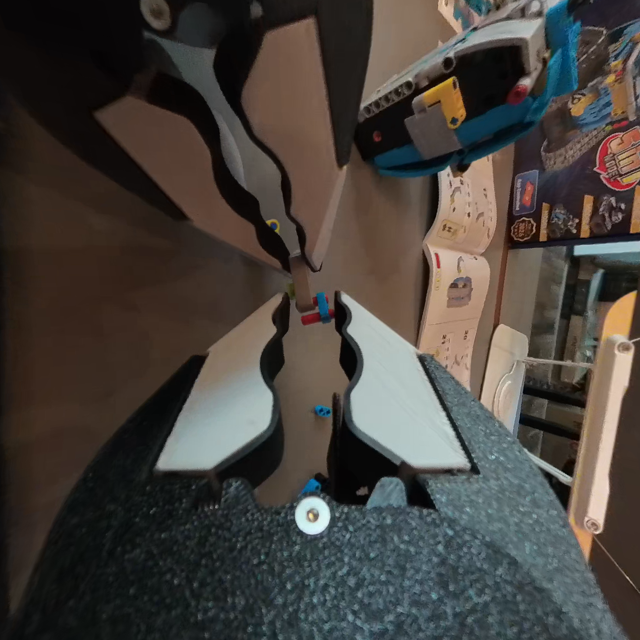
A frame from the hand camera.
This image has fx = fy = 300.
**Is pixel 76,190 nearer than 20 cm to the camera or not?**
Yes.

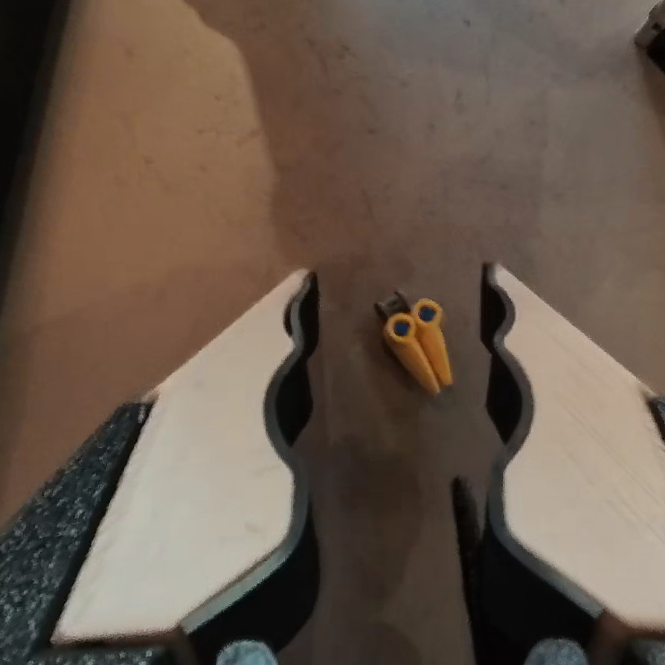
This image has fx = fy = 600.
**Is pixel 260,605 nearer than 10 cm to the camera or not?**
Yes.

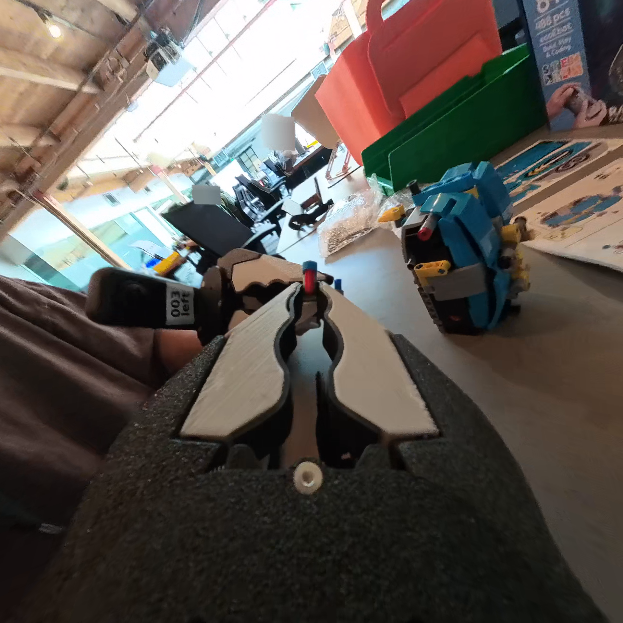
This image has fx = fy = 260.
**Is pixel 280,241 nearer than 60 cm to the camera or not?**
No.

